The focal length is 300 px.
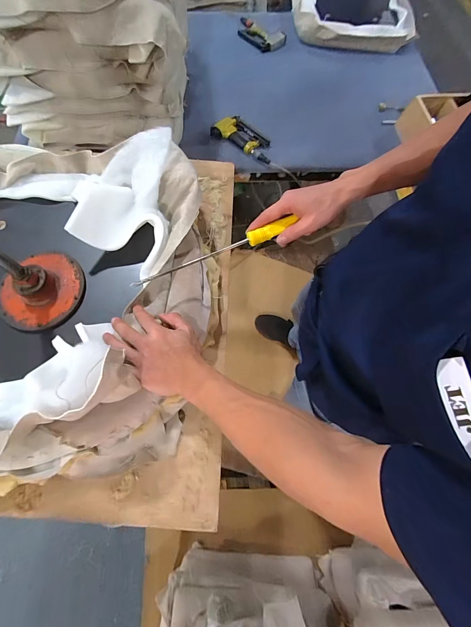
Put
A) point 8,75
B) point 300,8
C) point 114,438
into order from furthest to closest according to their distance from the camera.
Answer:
point 300,8 > point 8,75 > point 114,438

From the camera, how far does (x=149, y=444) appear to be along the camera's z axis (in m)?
0.52

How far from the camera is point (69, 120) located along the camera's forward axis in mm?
854

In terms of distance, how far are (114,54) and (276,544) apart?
1.70m

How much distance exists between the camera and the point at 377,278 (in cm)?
30.3

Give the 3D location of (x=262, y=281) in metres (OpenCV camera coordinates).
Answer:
(0.126, -0.173, 1.464)

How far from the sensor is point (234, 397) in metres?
0.39

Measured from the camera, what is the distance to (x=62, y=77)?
0.73m

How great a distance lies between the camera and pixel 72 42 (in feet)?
2.16

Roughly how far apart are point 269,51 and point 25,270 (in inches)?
56.26

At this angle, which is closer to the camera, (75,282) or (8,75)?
(75,282)

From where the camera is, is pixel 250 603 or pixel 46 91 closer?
pixel 46 91

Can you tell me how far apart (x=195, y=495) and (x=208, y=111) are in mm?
1262

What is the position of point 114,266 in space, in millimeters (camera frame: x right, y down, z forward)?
(-224, -93, 538)

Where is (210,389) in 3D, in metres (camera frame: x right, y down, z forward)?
(-0.034, 0.091, 0.410)

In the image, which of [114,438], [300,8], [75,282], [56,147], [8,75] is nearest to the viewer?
[114,438]

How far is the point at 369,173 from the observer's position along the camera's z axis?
0.41 meters

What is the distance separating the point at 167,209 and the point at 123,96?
0.58 metres

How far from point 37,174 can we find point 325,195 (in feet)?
1.84

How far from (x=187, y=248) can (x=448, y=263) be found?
1.323ft

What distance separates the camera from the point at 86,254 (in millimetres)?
590

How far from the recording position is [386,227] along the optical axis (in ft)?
1.11

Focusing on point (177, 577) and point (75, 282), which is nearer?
point (75, 282)
